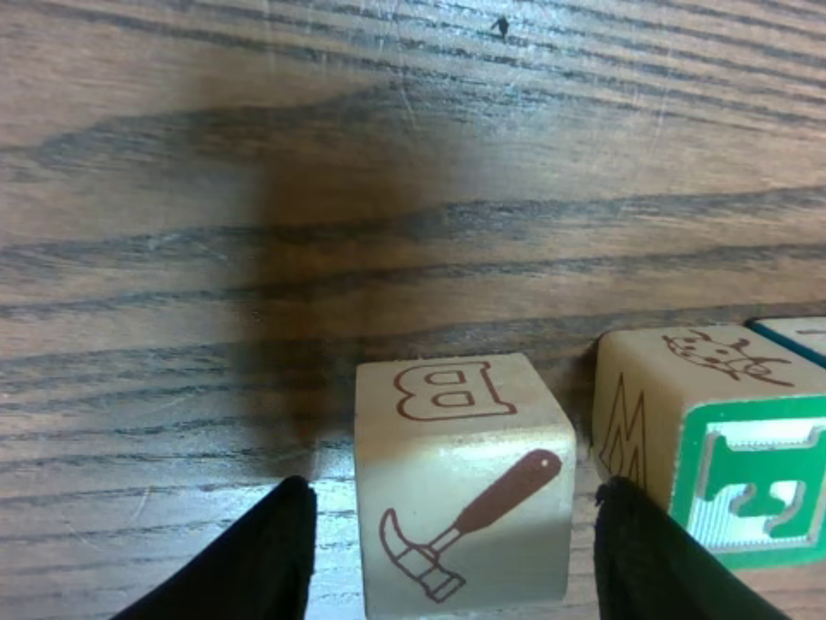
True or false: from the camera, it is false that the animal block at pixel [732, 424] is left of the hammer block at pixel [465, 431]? true
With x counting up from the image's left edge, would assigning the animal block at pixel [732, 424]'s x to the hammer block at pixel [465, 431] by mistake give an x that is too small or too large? too large
